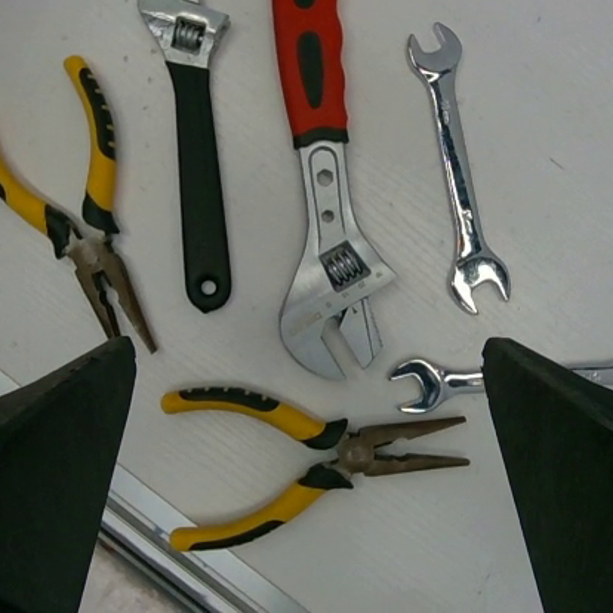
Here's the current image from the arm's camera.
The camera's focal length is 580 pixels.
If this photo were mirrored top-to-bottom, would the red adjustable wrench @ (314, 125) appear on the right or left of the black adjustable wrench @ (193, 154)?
right
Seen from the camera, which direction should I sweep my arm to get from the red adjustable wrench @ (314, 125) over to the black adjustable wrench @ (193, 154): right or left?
left
